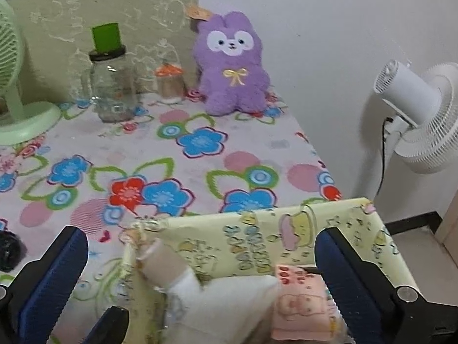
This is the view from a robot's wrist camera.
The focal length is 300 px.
Query: Which horizontal direction should the pink printed cloth at pixel (301, 309) be moved so that it is in the centre of the image, not off to one side?
Options: right | left
Result: left
Query: From this view, does the purple plush bunny appear narrower than 0.059m?
Options: No | Yes
Result: No
Query: The white folded cloth at pixel (218, 322) is where the white floor fan needs to go. Does it have to move closer to the camera or farther from the camera?
Options: closer | farther
Result: closer
Query: The white floor fan is fixed. To meet it, should the pink printed cloth at pixel (301, 309) go farther from the camera or closer to the camera? Reply with one of those two words.
Options: closer | farther
Result: farther
Query: Seen from the camera, does the yellow cartoon-print fabric bin at pixel (252, 238) appear closer or farther than the purple plush bunny?
Options: farther | closer
Result: closer
